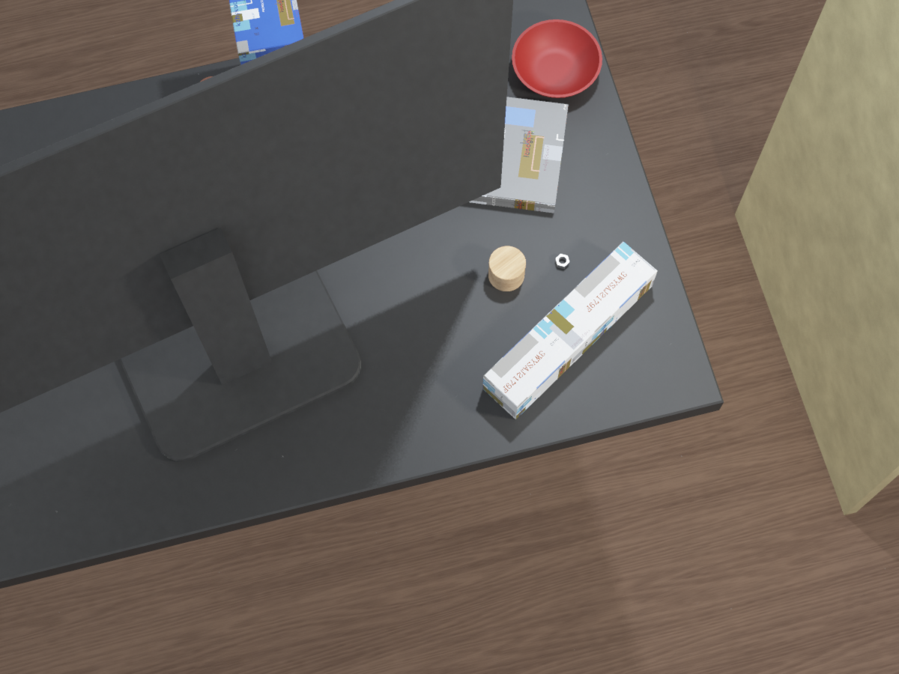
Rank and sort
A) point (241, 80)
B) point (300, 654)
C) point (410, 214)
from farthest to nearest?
point (300, 654) > point (410, 214) > point (241, 80)

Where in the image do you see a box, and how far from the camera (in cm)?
(568,330), 138.5 cm

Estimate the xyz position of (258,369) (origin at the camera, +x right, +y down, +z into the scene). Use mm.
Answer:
(-192, 33, 1405)

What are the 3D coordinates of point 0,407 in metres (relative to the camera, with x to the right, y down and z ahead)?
(-0.409, 0.064, 1.270)

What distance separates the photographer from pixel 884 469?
1962mm

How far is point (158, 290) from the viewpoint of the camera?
1215mm

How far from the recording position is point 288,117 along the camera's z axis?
3.492 ft

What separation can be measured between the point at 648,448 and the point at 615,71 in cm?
69.1

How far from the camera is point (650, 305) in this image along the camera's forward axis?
4.721 feet

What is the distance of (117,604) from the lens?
213.0 centimetres

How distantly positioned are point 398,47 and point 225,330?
14.19 inches

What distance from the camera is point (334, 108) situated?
42.69 inches

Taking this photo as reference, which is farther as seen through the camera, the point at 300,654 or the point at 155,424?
the point at 300,654

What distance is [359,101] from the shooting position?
1.092m

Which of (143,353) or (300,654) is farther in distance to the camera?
(300,654)

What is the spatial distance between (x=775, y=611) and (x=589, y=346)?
2.919 feet

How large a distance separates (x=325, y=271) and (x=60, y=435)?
31.5 centimetres

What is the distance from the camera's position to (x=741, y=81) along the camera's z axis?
2453 mm

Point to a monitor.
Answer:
(258, 192)
